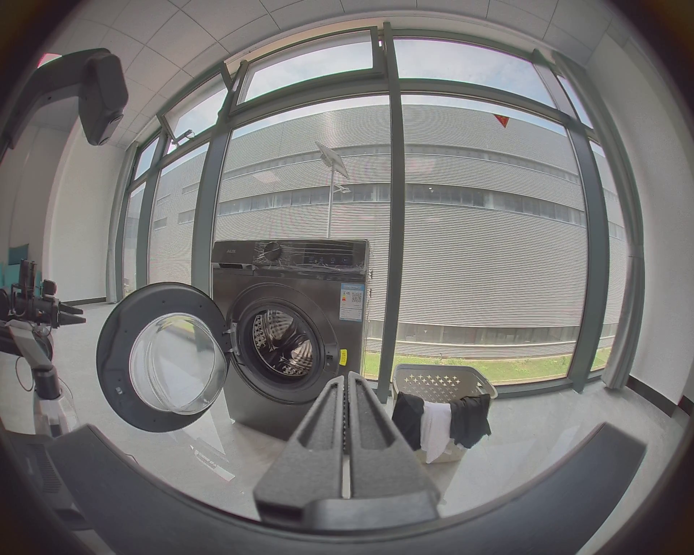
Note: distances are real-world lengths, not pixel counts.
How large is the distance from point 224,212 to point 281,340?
46.60 inches

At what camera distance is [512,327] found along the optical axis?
0.870 m

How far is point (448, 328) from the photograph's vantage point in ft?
3.170

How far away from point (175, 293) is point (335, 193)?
0.984 metres

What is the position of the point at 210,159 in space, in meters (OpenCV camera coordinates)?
(-1.138, -0.990, 1.196)

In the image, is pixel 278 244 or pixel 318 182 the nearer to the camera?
pixel 278 244

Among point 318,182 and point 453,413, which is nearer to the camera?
point 453,413

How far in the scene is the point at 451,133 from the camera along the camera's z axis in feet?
2.870

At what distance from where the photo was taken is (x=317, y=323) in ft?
1.855

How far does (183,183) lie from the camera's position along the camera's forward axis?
146.9cm

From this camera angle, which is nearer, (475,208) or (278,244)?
(278,244)

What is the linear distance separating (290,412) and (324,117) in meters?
1.735

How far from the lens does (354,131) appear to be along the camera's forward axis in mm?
1051

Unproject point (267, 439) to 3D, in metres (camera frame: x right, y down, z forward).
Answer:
(-0.342, 0.702, 0.618)

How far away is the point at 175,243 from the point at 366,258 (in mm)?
2074

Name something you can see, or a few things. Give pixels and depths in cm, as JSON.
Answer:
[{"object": "basket", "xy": [440, 375], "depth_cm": 72.2}]

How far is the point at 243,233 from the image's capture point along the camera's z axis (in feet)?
4.196

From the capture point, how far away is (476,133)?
83.8 centimetres
